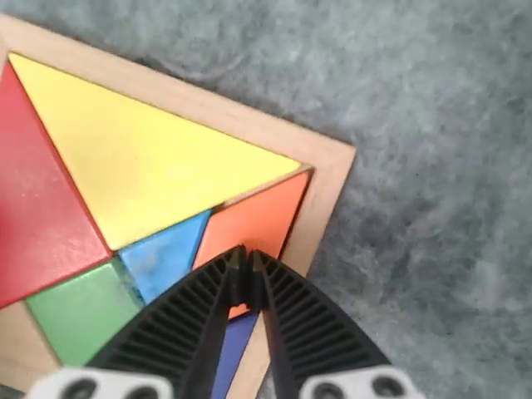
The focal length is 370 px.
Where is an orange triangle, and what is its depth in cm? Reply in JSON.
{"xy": [257, 217], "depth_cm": 12.2}
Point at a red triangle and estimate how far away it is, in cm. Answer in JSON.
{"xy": [42, 225], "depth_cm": 12.3}
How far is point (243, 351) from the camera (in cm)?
13.1
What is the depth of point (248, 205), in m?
0.121
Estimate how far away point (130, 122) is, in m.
0.118
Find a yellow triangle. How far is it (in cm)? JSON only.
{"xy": [158, 158], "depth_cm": 11.9}
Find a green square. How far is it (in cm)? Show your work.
Pixel: (79, 312)
Edge pixels: (46, 335), (134, 288)
Size in pixels = sqrt((134 - 46)^2 + (335 - 288)^2) = 100 px
Actual size ≈ 3.6 cm
Depth = focal length * actual size / size in pixels = 370 * 3.6 / 100 = 13.3 cm
